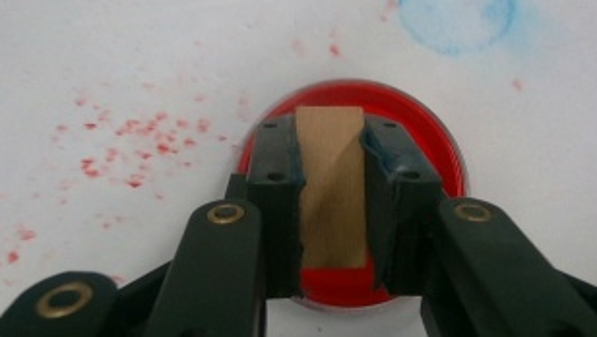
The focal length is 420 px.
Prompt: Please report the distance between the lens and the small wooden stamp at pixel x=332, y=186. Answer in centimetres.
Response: 10.1 centimetres.

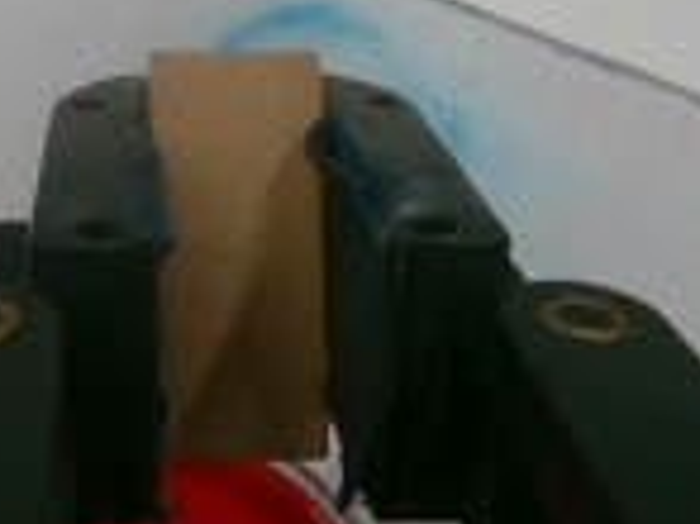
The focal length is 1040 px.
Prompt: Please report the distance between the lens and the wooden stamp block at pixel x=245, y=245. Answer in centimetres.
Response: 10.0 centimetres.

